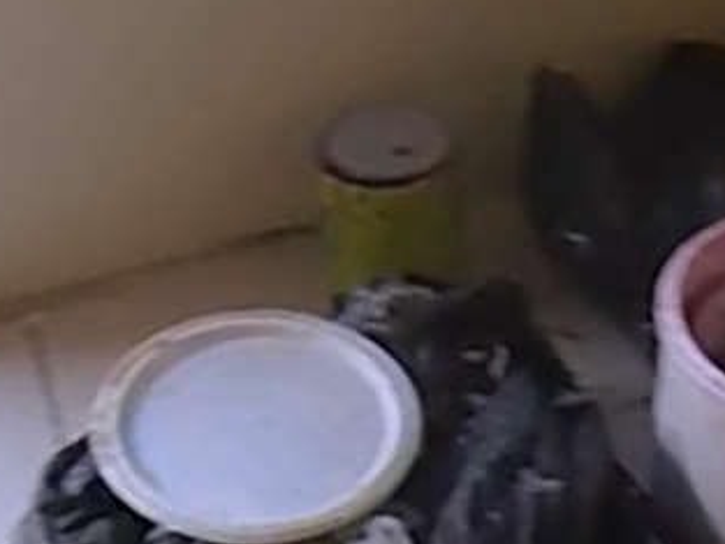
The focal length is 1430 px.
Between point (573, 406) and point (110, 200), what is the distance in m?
0.54

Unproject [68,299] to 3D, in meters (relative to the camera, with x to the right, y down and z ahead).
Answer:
(-0.219, 0.021, 1.080)

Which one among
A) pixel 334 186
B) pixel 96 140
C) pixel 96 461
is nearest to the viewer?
pixel 96 461

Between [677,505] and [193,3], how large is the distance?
541 mm

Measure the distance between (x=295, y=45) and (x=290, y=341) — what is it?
0.43 meters

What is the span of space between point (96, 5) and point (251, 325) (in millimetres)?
332

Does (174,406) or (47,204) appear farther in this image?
(47,204)

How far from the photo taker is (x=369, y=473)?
77.0cm

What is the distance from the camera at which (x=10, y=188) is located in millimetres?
1127

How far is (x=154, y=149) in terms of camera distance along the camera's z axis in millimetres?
1182

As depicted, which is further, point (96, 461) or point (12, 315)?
point (12, 315)

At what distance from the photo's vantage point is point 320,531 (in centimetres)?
75.0

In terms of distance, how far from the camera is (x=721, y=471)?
78.2 cm

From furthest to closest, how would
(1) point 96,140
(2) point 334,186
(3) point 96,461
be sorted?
(1) point 96,140, (2) point 334,186, (3) point 96,461

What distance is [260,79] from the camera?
1.21 m

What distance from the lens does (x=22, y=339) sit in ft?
3.47

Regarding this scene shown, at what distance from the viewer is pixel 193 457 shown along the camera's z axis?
785 mm

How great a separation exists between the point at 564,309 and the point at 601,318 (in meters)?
0.03

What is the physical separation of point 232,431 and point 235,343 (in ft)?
0.22

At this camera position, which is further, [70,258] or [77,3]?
[70,258]

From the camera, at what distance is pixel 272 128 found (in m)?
1.25

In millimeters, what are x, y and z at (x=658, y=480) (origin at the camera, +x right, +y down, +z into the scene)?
(179, 126, 856)

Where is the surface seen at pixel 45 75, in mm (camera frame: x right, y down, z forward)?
(-234, -145, 1080)
